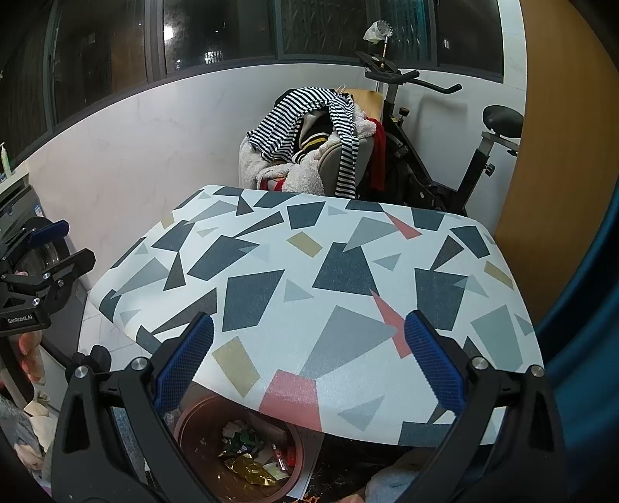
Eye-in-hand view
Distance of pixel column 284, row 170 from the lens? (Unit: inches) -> It's about 38 in away.
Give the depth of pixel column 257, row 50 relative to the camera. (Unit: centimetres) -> Roughly 104 cm from the viewpoint.
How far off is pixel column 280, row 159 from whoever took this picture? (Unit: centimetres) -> 102 cm from the camera.
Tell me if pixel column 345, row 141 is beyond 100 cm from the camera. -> No
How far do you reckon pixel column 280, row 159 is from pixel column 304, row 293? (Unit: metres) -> Roughly 0.79 m in a straight line.
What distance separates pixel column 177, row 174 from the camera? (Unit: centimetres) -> Pixel column 177, row 174 sits about 109 cm away.
